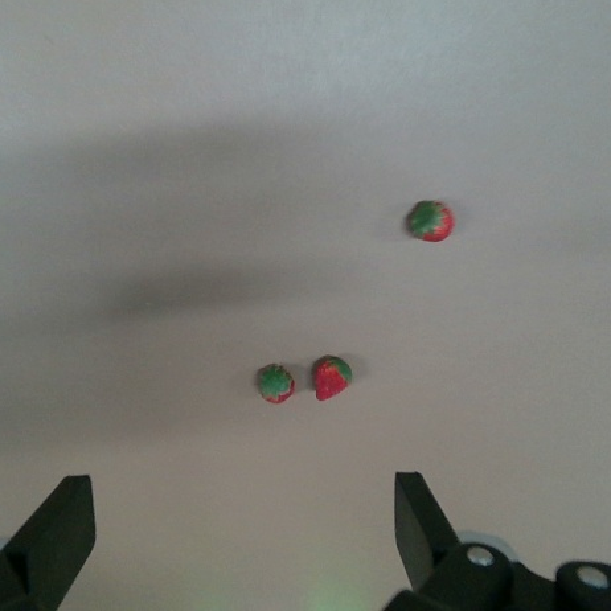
how much do i slide the jaws over and up or down so they're lined up on the strawberry located at (429, 220)
Answer:
right by 0.131 meters / up by 0.091 meters
Is the strawberry located at (429, 220) beyond where the jaws end up after a 0.16 meters advance along their pointing direction? Answer yes or no.
Answer:
yes
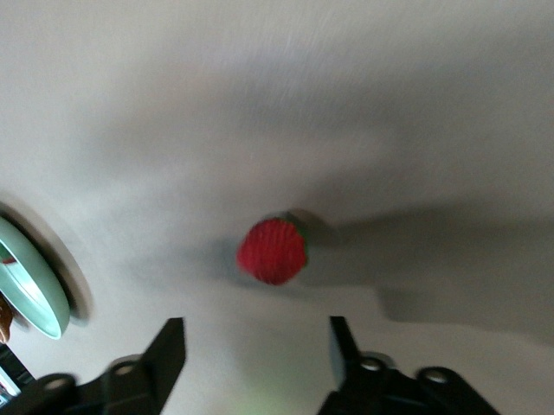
Is the plate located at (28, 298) beyond where the jaws end up after a 0.2 meters advance along their pointing direction? Answer yes or no.
Answer:
yes
